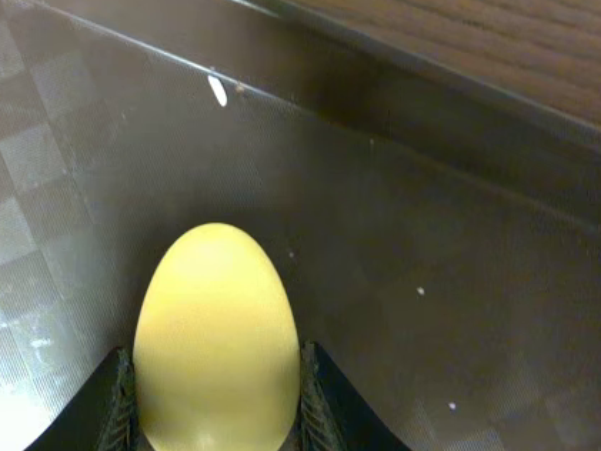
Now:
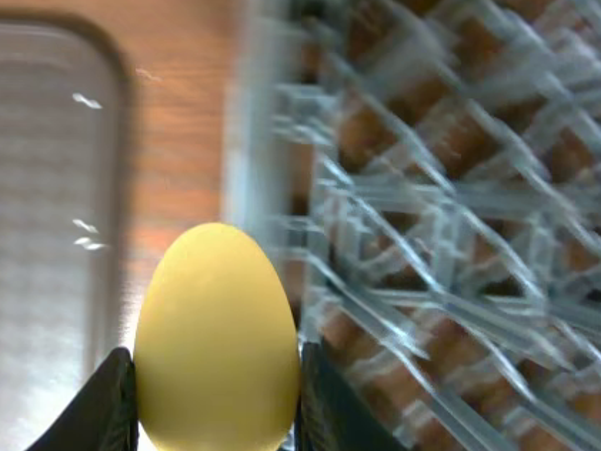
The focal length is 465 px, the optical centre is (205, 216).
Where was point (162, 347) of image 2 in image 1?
moved
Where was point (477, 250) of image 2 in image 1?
out of view
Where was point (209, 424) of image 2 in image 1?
moved
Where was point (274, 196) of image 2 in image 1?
out of view
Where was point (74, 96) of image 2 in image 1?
out of view
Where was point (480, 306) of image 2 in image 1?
out of view
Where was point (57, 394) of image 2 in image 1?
out of view
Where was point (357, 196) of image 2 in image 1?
out of view
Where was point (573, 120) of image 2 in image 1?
out of view
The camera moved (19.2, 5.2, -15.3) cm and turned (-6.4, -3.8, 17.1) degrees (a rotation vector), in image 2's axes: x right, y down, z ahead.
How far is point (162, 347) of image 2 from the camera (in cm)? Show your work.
Match in image 1: it moved, so can't triangulate
Depth by eye ≈ 9.1 cm
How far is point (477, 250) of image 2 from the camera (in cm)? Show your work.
Match in image 1: out of view, so can't triangulate
Depth by eye ≈ 23.9 cm
